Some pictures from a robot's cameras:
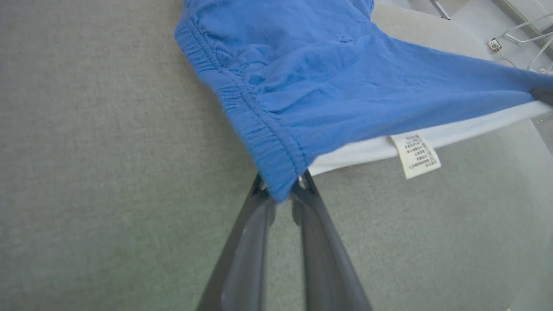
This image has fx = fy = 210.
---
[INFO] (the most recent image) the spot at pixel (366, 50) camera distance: 245mm.
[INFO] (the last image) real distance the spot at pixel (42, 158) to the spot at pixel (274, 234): 150mm.
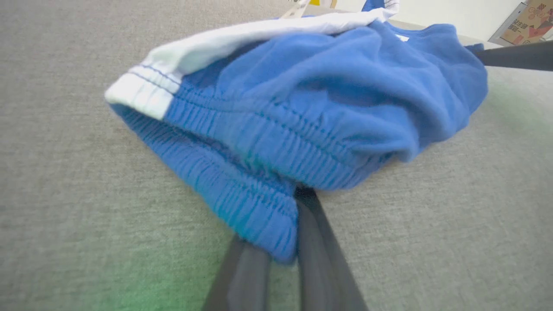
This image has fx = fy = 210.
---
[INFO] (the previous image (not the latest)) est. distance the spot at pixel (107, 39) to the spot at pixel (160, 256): 168mm.
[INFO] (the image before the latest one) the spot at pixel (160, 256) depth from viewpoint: 122mm.
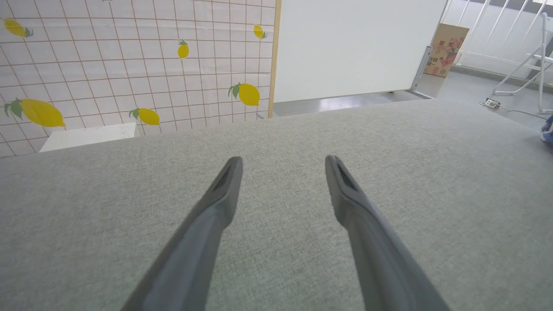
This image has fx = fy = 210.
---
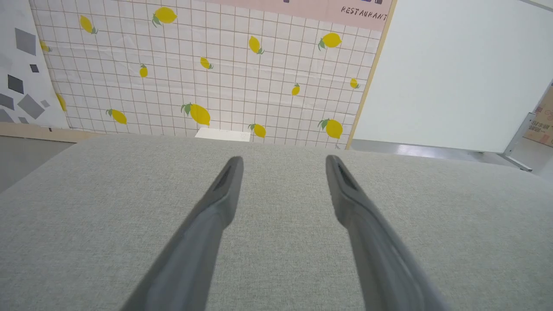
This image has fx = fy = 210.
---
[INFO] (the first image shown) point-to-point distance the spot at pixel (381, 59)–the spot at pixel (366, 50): 20mm.
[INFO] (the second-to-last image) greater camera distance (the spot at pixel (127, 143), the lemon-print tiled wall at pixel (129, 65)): The lemon-print tiled wall at pixel (129, 65).
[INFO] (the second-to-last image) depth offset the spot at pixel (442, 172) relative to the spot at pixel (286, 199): 46mm.
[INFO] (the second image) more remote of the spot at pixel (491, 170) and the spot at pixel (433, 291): The spot at pixel (491, 170).
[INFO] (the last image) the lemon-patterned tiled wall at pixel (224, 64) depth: 815mm.
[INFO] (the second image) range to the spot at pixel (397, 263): 97mm.
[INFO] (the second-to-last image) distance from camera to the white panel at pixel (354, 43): 1060mm.
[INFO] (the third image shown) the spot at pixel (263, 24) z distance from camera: 669mm.
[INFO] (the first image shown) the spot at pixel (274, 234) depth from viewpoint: 145mm.
